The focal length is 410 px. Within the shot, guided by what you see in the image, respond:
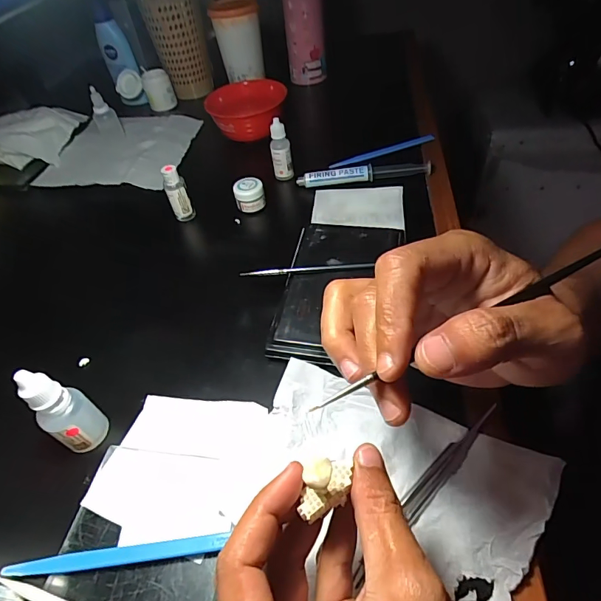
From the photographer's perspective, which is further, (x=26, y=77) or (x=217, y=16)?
(x=26, y=77)

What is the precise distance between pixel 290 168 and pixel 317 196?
2.54 inches

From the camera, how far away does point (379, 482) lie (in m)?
0.181

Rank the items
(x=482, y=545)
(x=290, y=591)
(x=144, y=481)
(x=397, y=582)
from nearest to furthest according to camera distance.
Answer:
1. (x=397, y=582)
2. (x=290, y=591)
3. (x=482, y=545)
4. (x=144, y=481)

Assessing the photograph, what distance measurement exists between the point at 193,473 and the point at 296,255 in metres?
0.207

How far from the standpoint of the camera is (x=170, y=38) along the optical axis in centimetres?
62.4

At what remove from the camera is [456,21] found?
90.6 centimetres

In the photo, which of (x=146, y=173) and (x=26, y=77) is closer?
(x=146, y=173)

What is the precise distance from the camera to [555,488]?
235 millimetres

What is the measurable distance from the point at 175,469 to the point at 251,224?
0.273 metres

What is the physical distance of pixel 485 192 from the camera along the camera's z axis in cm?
117.6

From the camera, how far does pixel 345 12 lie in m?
0.758

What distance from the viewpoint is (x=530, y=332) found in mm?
158

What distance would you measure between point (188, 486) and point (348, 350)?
6.24 inches

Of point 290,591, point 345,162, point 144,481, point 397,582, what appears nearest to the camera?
point 397,582

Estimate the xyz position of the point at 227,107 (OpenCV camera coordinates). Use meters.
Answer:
(-0.102, -0.272, 0.583)

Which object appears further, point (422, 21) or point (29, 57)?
point (422, 21)

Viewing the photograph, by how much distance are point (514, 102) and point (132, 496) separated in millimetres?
1158

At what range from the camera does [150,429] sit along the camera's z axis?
299 mm

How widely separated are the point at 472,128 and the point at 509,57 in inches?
7.17

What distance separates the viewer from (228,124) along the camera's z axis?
0.533m

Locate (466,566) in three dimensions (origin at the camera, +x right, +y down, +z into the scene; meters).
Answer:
(0.088, 0.142, 0.220)

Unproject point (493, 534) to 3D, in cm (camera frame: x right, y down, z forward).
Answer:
(10.5, 12.8, 22.5)
